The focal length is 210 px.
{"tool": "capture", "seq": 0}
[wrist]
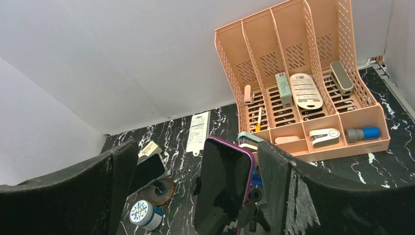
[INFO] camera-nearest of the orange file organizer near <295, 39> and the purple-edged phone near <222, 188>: The purple-edged phone
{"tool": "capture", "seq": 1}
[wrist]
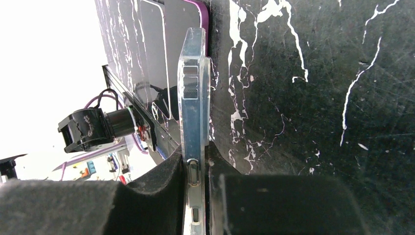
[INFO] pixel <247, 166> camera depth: 0.188 m
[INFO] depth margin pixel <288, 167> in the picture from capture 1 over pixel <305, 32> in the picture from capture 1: 0.037 m
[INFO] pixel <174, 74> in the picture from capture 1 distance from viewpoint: 0.241 m
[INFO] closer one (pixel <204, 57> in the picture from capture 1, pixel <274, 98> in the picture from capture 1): Pixel <204, 57> in the picture from capture 1
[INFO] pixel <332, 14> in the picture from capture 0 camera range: 0.560 m
